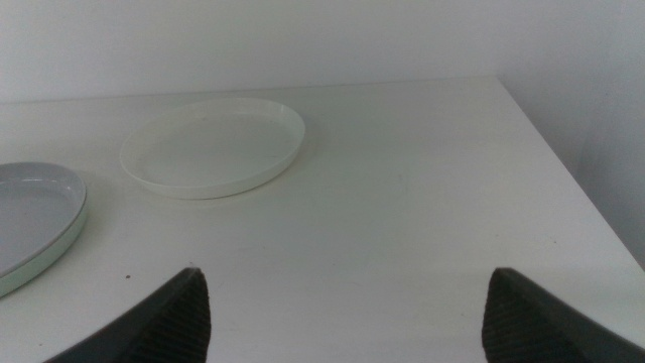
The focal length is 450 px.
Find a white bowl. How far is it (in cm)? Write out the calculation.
Pixel: (215, 146)
Endpoints: (121, 164), (306, 133)
Apparent span = √((306 - 121)² + (164 - 133)²) = 188 px
Actual span ≈ 18.4 cm
Depth = focal length · actual span / apparent span = 450 · 18.4 / 188 = 44.0 cm
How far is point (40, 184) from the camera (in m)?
0.45
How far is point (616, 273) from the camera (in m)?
0.31
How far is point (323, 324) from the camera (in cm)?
29.3
